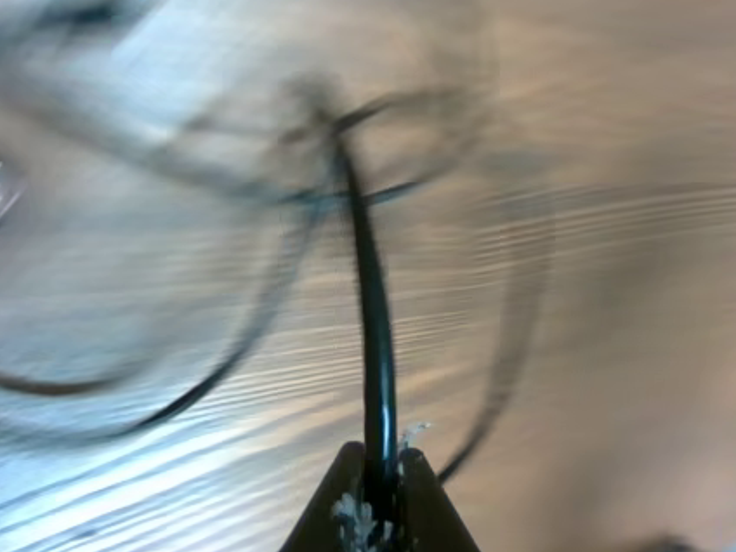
### the spot at (558, 210) or the spot at (117, 502) nearer to camera
spot at (117, 502)

### For the log: distance between the spot at (542, 14) and the spot at (273, 497) (cm)? Leave out the unit.
26

### Distance of the spot at (273, 497) from the lens (cm)? Leave out the unit.
26

### Give the 3D distance separating the spot at (486, 214) and the spot at (634, 353). Give it in cm. Leave out the unit.
17

### does the spot at (690, 516) sit further than 20 centimetres away from the lens
Answer yes or no.
yes

### From this vantage point, how far off is the spot at (634, 353) (cm)? Leave out the unit.
37

